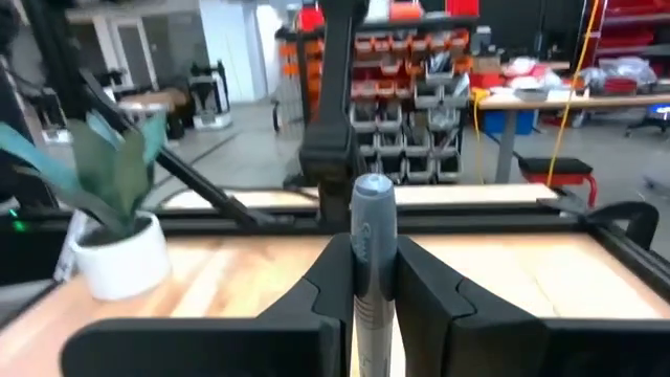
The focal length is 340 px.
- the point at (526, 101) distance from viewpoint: 1.86 metres
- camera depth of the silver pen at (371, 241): 0.09 metres
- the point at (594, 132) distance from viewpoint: 3.72 metres
